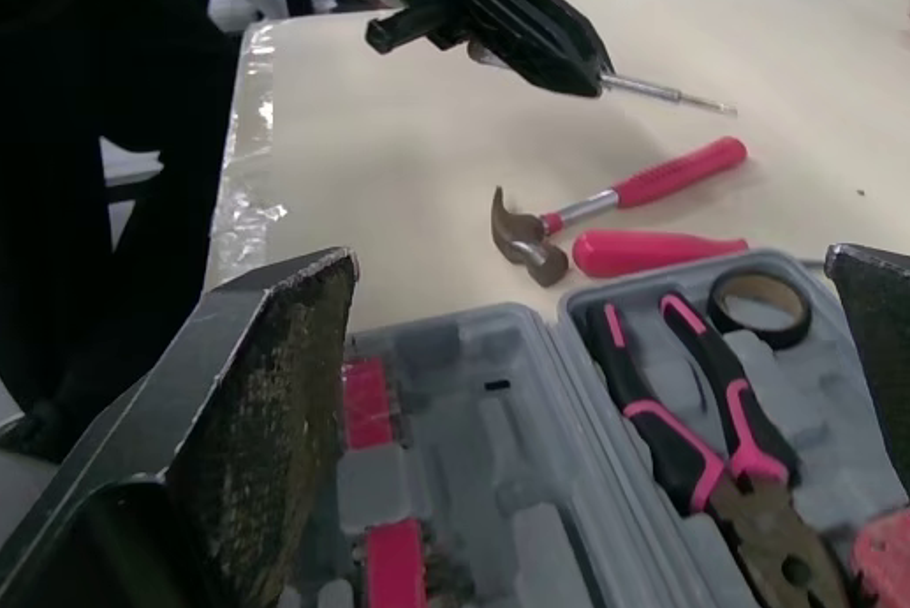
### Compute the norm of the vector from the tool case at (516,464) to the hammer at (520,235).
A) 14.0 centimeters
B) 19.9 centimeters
A

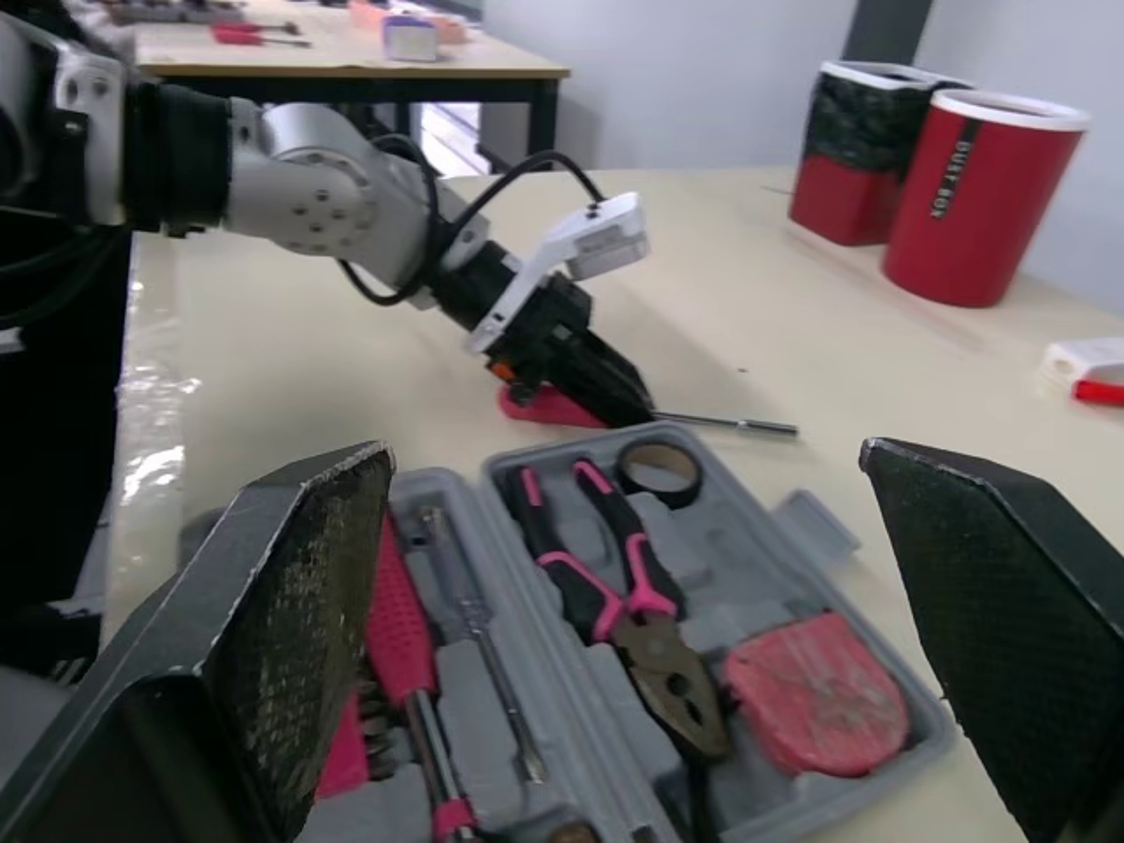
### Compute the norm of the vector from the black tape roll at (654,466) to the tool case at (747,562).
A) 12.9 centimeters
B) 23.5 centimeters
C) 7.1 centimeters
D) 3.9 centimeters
C

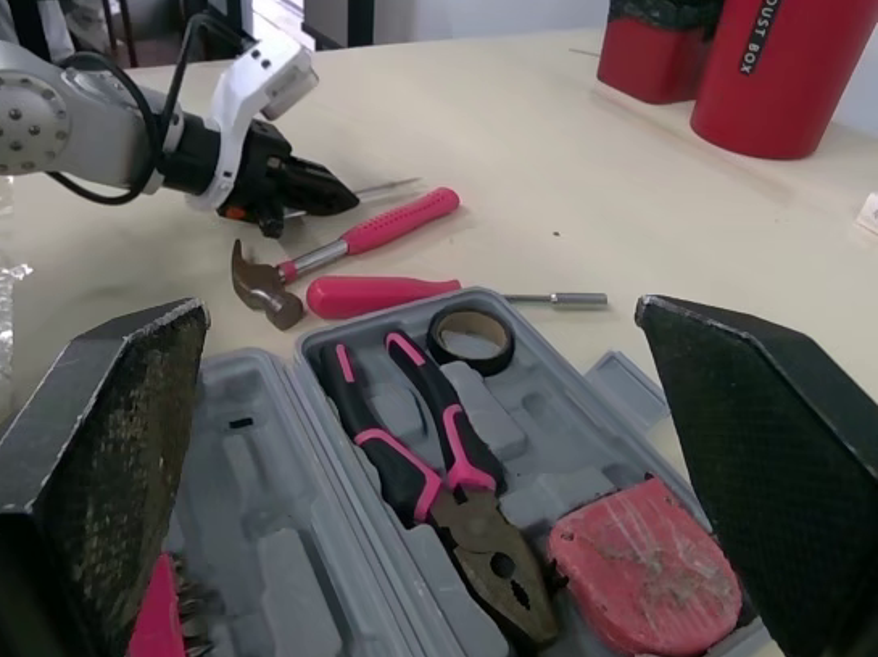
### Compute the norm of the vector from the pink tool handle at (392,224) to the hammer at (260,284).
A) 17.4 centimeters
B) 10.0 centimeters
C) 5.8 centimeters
B

